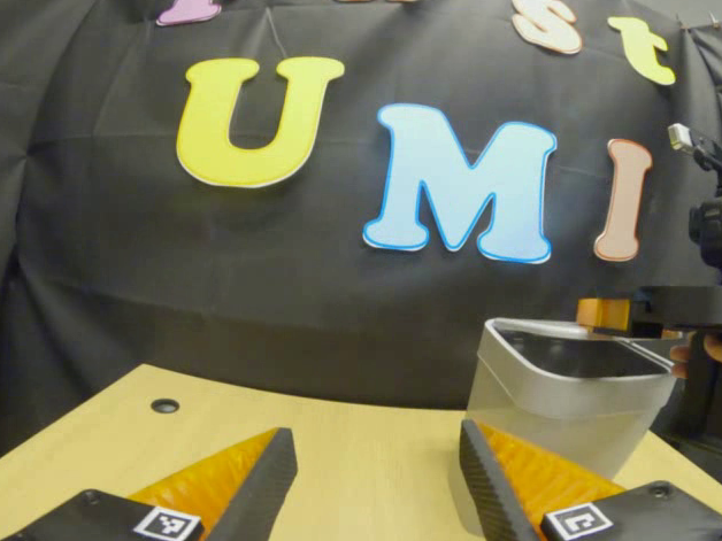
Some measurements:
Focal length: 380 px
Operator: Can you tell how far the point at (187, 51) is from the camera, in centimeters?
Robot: 60.9 cm
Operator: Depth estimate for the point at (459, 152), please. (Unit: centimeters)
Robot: 66.0 cm
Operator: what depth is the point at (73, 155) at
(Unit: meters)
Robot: 0.635 m
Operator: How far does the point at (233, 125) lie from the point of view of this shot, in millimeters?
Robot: 653 mm
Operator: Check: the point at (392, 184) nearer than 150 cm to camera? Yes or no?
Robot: Yes
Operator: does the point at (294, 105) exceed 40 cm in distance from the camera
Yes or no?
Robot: Yes
